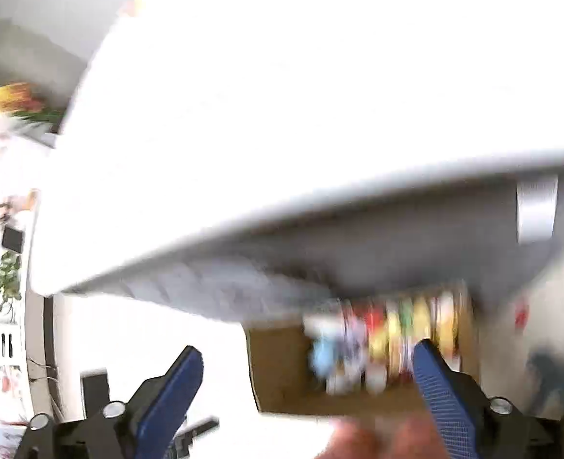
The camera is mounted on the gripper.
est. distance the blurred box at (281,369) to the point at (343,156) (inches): 21.4
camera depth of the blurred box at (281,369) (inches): 22.7
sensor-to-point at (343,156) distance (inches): 5.5
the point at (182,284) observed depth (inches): 14.1
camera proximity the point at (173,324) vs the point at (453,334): point at (453,334)
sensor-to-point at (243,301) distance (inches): 21.1
